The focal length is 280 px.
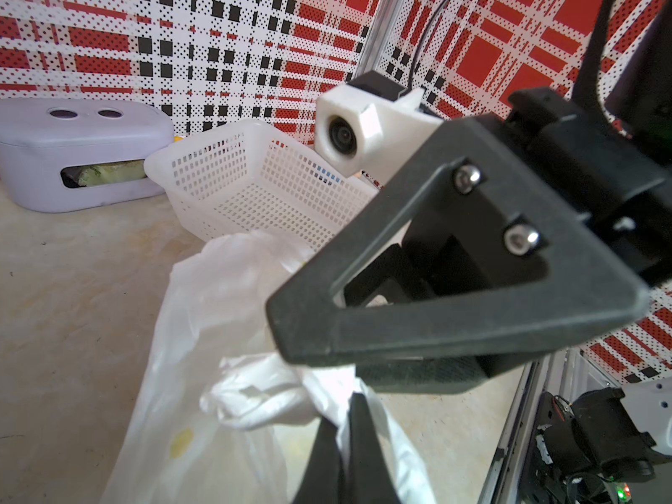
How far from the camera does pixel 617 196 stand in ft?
0.230

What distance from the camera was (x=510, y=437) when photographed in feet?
1.403

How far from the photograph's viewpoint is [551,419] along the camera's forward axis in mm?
457

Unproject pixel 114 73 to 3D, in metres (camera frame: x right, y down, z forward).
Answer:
(-0.344, -0.259, 0.445)

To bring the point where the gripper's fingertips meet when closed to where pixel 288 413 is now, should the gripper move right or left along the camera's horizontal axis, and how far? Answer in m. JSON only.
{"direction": "left", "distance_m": 0.017}

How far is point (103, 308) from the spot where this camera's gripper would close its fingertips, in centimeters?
37.4

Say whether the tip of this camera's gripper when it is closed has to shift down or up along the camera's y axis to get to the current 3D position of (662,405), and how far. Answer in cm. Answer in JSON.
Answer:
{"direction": "down", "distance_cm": 10.6}

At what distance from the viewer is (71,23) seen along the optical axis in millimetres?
378

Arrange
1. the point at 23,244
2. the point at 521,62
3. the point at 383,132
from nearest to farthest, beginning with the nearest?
the point at 383,132 < the point at 23,244 < the point at 521,62

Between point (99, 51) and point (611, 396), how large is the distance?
811 mm

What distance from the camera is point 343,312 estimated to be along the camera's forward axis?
68mm

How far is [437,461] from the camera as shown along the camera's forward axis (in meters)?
0.370

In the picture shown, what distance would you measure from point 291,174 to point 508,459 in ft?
1.867

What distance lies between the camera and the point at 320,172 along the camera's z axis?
55.1 centimetres

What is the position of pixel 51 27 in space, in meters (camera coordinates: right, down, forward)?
(-0.364, -0.270, 0.370)

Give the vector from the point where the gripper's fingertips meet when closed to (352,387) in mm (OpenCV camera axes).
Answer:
(2, -11, -10)

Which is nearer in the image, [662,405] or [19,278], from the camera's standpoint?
[662,405]

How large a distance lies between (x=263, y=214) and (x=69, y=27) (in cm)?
34.0

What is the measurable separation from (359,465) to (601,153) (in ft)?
0.328

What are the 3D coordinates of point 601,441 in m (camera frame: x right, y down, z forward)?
(0.319, 0.213, 0.334)

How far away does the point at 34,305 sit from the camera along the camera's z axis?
0.323 meters

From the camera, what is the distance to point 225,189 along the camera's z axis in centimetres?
53.1

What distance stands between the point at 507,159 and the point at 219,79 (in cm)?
62.6

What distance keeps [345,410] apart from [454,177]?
7.2cm

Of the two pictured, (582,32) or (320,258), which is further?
(582,32)

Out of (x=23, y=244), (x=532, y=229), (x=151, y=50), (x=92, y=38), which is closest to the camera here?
(x=532, y=229)
